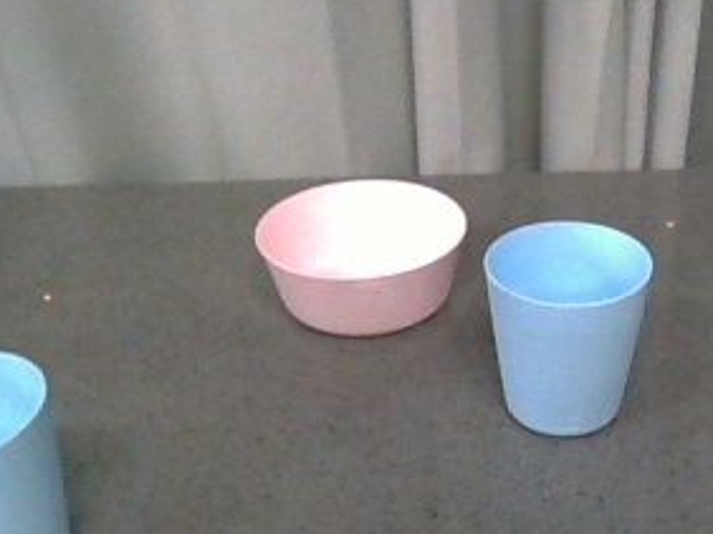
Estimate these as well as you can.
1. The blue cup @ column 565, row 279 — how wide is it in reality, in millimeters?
around 66 millimeters
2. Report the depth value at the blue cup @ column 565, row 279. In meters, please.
around 0.506 meters
